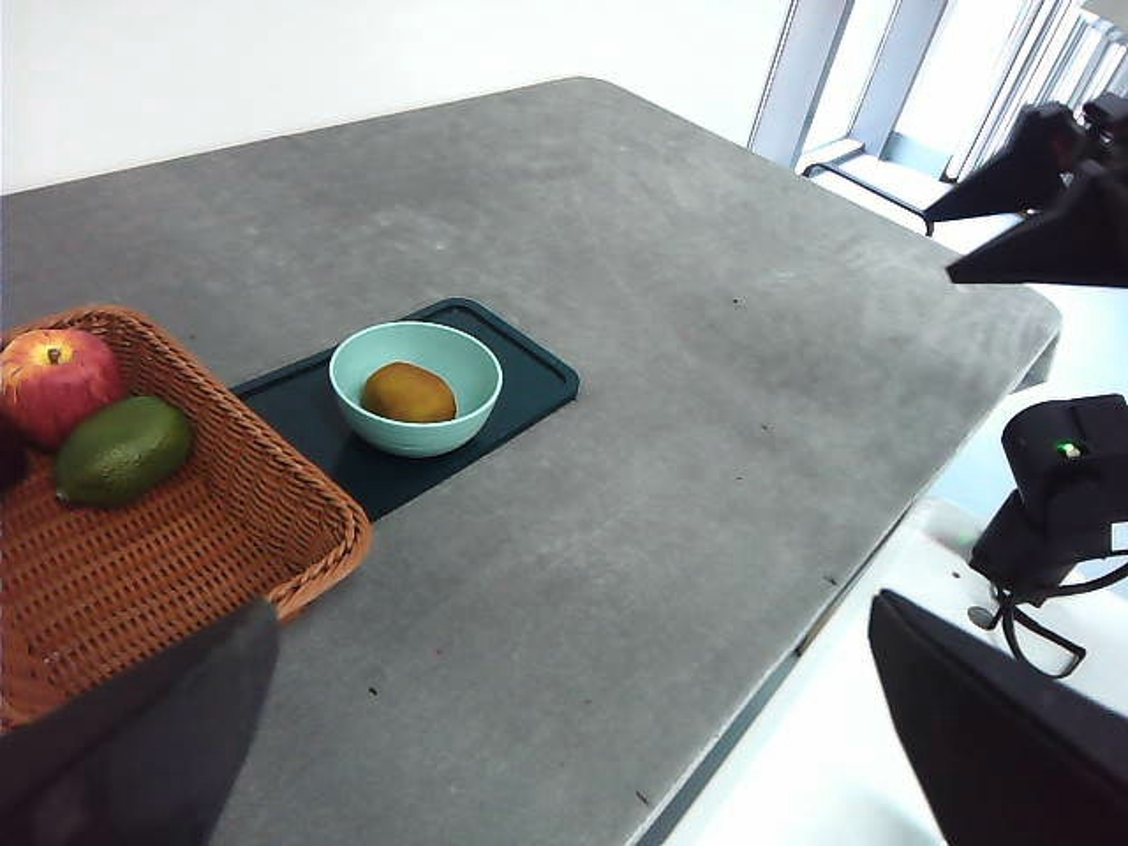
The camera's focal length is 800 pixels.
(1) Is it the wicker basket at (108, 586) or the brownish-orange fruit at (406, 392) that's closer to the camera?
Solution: The wicker basket is closest.
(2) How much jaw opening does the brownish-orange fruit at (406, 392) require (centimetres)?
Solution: About 6.6 cm, judging by the image.
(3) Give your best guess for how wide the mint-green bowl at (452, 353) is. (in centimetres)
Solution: Roughly 11.7 cm.
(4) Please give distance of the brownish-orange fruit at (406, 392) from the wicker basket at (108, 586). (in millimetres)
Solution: That's roughly 215 mm.
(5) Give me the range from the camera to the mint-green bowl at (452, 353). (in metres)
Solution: Somewhere near 0.621 m.
